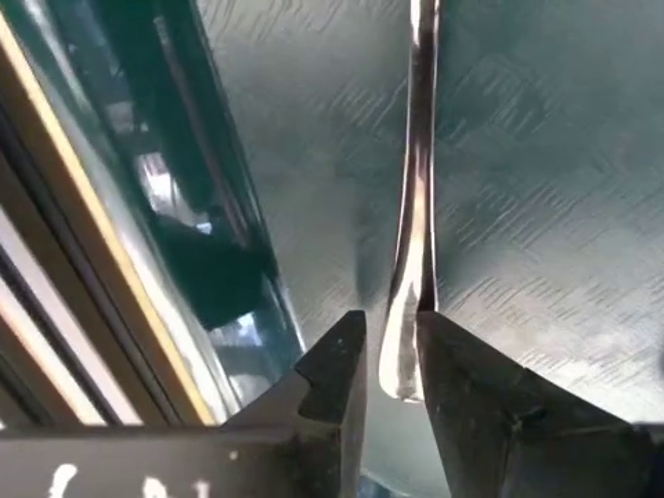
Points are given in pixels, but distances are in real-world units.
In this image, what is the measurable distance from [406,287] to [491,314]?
2.2 cm

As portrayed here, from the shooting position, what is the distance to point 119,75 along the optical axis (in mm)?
87

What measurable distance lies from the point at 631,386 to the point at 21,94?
154 millimetres

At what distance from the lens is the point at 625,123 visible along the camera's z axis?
0.247 ft

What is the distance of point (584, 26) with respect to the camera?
70 millimetres

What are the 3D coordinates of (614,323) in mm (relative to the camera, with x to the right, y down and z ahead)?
(64, 17, 97)

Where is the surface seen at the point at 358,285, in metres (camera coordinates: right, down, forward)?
(0.007, 0.009, 0.107)

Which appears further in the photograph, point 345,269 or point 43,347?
point 43,347

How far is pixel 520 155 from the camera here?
0.267ft

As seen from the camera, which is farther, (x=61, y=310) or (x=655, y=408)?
(x=61, y=310)

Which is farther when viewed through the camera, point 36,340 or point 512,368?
point 36,340

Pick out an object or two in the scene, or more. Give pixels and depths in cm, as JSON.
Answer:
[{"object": "spoon", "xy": [415, 181], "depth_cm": 8.8}]

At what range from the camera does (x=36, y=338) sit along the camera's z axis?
0.133m

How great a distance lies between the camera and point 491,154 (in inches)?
3.23

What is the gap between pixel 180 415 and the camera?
0.509 ft

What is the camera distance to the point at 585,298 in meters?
0.097

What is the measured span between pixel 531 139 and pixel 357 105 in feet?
0.106

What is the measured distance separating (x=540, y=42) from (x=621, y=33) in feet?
0.041
